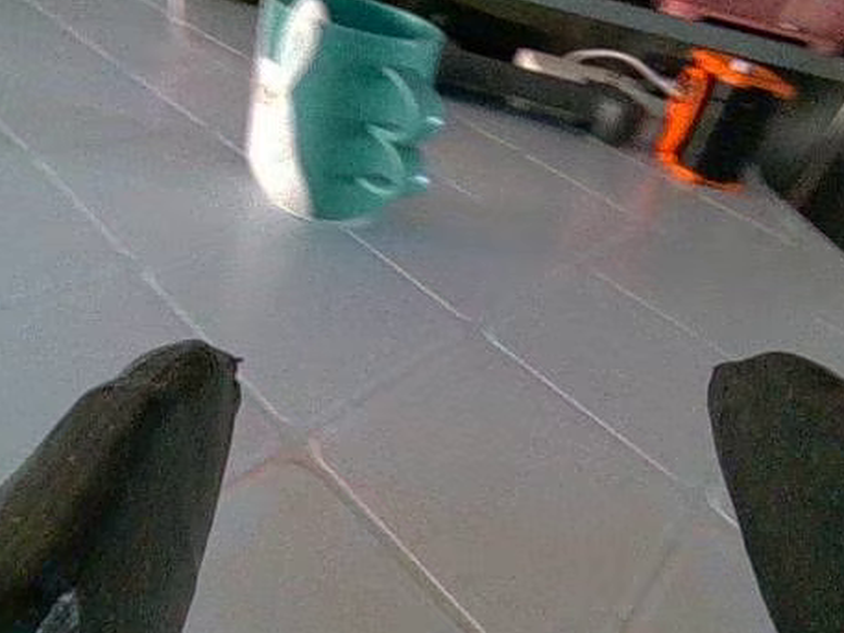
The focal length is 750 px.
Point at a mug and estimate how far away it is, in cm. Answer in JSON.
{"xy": [337, 102], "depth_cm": 32.4}
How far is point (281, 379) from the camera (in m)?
0.263
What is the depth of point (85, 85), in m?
0.447
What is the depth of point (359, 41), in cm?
30.9
